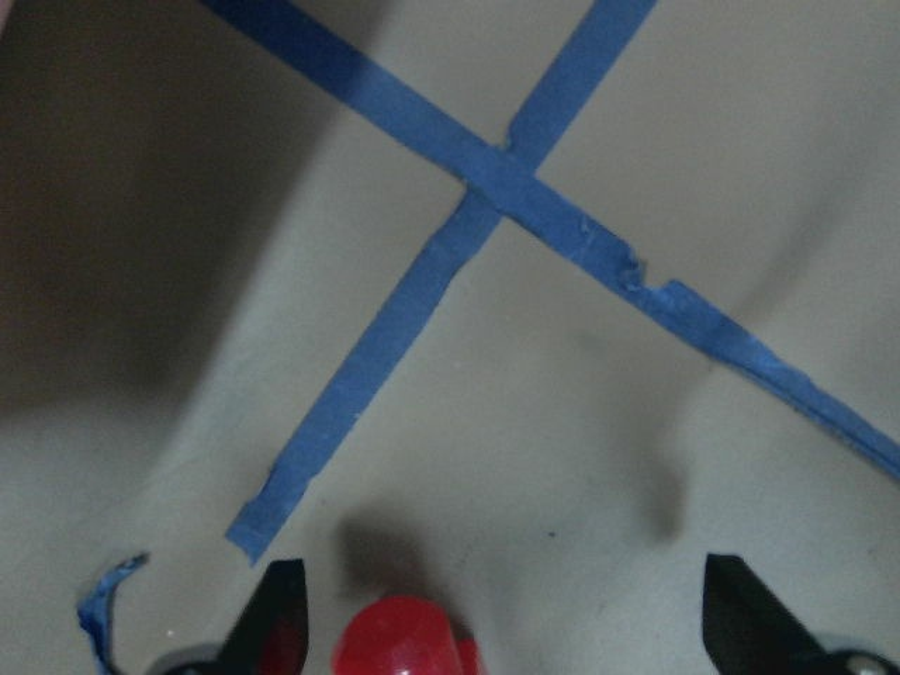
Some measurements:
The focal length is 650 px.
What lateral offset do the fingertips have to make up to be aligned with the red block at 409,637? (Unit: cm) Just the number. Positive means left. 2.1
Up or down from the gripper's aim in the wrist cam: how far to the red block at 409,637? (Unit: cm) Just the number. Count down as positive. 0.3
